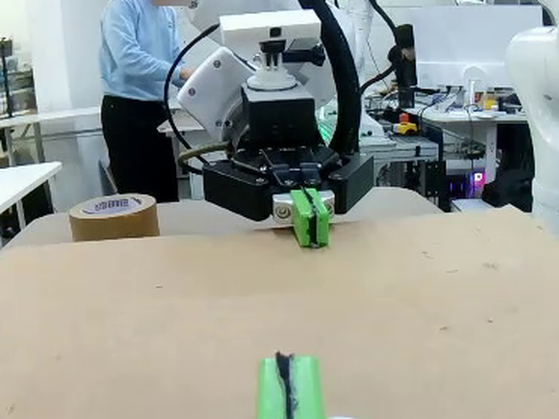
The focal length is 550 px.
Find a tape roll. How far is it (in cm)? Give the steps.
Location: (113, 219)
Endpoints: (69, 220), (156, 214)
Apparent span = √((156 − 69)² + (220 − 214)²) = 87 px
Physical span ≈ 10.4 cm
Distance from the camera = focal length × physical span / apparent span = 550 × 10.4 / 87 = 65.7 cm
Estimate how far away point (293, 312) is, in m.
0.234
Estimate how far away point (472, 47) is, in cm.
218.7
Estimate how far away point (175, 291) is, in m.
0.260
